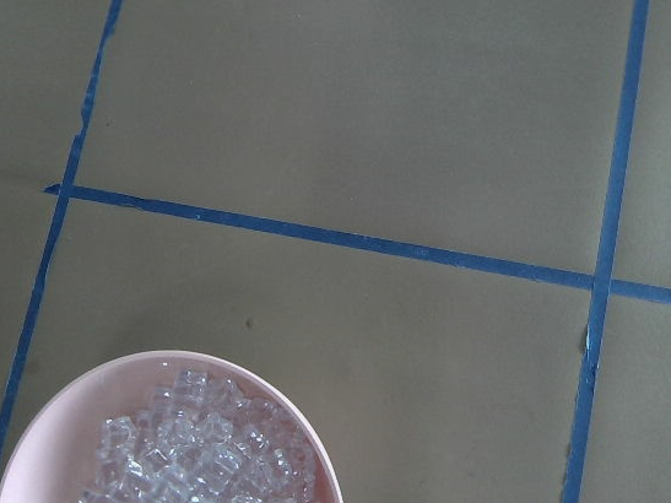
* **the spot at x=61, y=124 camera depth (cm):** 45.8
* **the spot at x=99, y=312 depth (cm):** 43.2
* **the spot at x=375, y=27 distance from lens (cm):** 43.3
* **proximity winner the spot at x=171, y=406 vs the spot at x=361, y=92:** spot at x=171, y=406
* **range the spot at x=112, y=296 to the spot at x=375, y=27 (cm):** 28.8
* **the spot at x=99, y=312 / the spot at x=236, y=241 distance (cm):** 11.8
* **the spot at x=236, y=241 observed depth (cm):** 42.5
